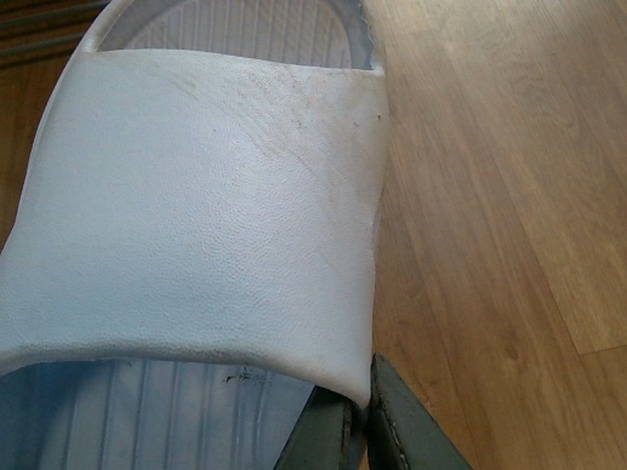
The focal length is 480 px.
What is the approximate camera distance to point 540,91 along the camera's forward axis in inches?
23.82

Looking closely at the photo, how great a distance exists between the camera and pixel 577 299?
47.6 cm

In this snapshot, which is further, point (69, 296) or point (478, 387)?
point (478, 387)

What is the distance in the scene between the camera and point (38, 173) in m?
0.098

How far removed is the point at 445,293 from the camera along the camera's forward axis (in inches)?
19.39

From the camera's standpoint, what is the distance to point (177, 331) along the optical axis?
7.3cm

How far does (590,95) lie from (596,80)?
2.6cm

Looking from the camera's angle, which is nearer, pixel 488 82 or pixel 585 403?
pixel 585 403

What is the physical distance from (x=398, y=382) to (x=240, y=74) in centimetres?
6.8

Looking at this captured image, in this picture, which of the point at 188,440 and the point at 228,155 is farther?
the point at 188,440

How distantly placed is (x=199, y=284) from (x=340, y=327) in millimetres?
25

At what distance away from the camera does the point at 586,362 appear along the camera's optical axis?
444mm

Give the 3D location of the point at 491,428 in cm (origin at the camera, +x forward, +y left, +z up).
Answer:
(42.3, -16.1, -17.5)

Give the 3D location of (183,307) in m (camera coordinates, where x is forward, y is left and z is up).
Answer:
(0.075, 0.020, -0.011)

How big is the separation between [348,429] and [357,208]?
0.042 meters

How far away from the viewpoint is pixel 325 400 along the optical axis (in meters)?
0.076

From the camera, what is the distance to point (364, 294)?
91 mm

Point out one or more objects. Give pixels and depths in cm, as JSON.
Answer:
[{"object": "pale blue slide", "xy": [199, 207], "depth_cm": 8.5}]
